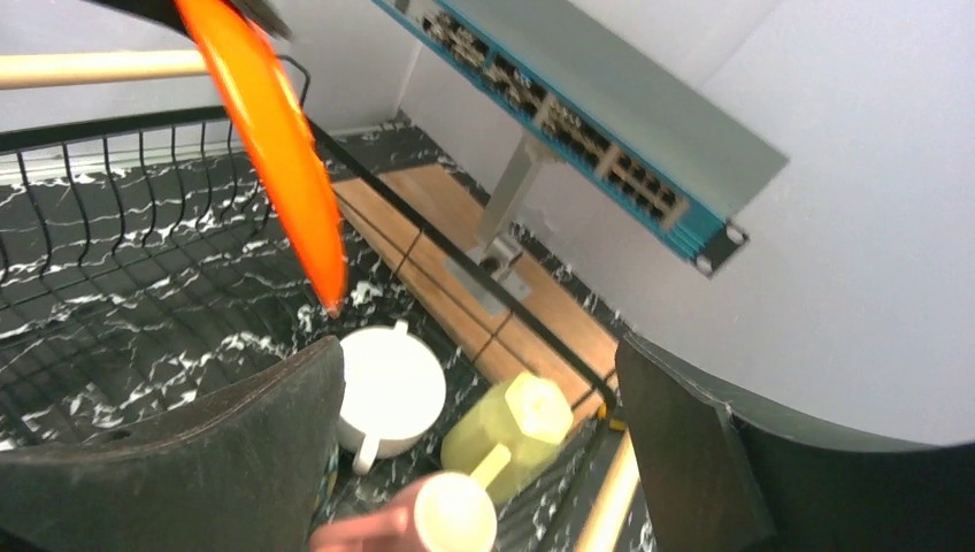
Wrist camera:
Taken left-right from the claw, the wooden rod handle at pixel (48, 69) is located 27.0 centimeters to the left.
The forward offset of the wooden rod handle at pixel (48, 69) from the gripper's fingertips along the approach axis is 22.2 centimeters.
